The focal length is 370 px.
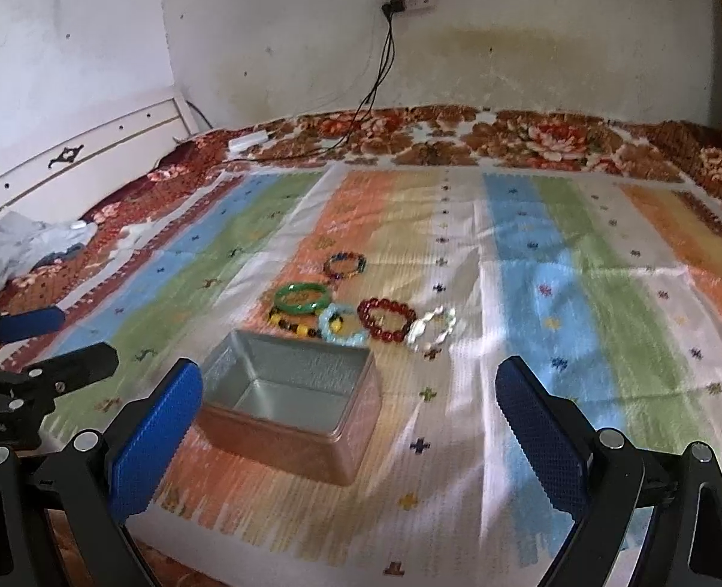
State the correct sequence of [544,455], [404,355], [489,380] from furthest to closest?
1. [404,355]
2. [489,380]
3. [544,455]

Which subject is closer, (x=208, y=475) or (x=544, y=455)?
(x=544, y=455)

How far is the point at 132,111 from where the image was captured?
3.420 ft

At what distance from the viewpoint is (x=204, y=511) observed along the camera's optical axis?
0.794 ft

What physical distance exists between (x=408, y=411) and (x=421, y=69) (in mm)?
1075

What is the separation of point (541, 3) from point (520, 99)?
1.115 feet

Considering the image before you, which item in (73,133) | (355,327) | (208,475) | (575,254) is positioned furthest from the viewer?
(73,133)

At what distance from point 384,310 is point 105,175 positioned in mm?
1078

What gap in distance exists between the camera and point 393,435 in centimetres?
30.0

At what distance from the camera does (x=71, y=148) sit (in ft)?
2.712

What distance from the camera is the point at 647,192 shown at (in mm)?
662

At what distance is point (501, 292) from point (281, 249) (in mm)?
355

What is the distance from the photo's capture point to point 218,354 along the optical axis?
0.322 m

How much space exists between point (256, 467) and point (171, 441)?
0.225 metres

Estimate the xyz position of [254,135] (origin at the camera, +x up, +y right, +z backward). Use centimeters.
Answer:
(55.0, -37.4, -117.5)

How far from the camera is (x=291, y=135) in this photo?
1143 mm

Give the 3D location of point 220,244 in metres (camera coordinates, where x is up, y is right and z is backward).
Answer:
(0.087, -0.257, -0.636)

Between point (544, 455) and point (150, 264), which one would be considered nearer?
point (544, 455)

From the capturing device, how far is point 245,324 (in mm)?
445

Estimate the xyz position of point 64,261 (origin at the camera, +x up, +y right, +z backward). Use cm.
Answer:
(5.6, -66.4, -62.7)

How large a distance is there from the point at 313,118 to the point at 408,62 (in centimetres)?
38.8

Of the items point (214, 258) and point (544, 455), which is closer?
point (544, 455)

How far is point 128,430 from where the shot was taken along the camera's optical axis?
0.071 meters
